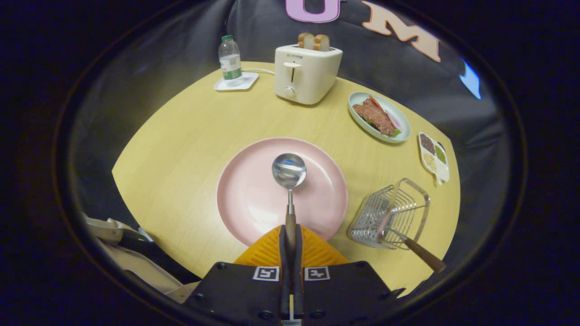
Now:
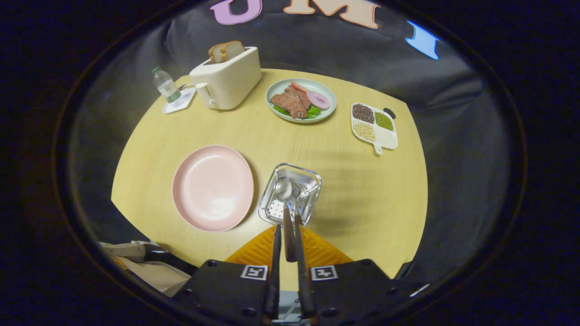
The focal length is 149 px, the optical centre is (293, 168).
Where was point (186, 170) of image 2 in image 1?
[246, 159]
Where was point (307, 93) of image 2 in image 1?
[385, 112]
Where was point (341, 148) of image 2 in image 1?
[413, 173]
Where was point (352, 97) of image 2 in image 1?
[416, 125]
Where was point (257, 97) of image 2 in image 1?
[333, 101]
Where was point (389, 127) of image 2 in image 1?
[444, 160]
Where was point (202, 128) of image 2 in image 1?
[269, 117]
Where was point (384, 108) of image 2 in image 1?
[438, 142]
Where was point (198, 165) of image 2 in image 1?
[262, 158]
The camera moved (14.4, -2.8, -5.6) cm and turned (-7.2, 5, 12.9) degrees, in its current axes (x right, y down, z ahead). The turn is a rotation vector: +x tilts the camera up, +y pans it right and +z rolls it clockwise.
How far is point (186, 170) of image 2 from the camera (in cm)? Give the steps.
In image 1: (246, 159)
Lens distortion: too large to triangulate
Depth by eye ~ 29.2 cm
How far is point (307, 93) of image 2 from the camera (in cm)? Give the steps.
In image 1: (385, 112)
Lens distortion: too large to triangulate
Depth by eye ~ 38.3 cm
